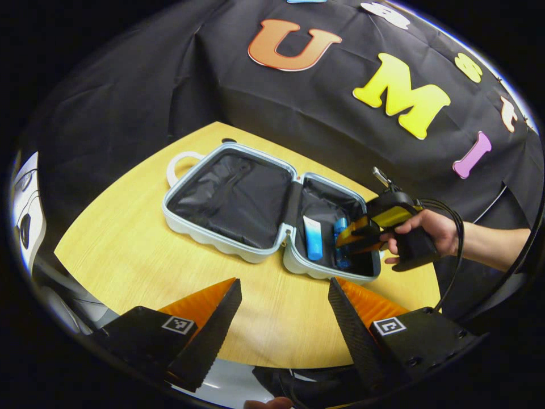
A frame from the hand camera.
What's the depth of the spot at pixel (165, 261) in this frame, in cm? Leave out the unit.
25.5

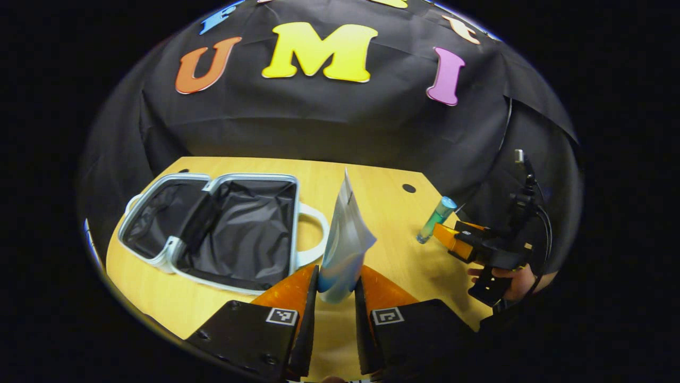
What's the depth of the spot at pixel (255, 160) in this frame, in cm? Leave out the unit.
57.0

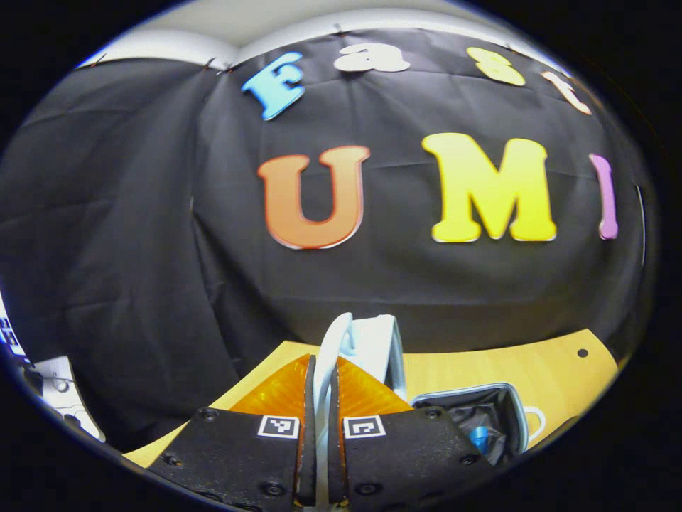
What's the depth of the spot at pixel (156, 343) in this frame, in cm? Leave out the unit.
47.0

